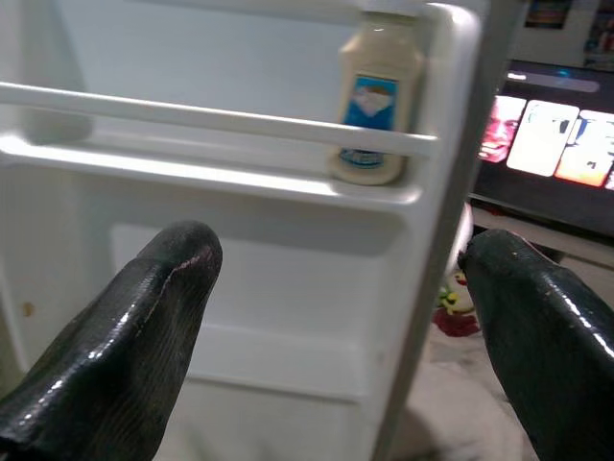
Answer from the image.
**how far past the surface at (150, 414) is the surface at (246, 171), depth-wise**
About 22.1 centimeters.

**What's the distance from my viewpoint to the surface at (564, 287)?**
6.9 centimeters.

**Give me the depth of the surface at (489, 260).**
8.9 centimeters, roughly.

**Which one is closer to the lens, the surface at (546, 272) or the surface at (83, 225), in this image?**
The surface at (546, 272), I think.

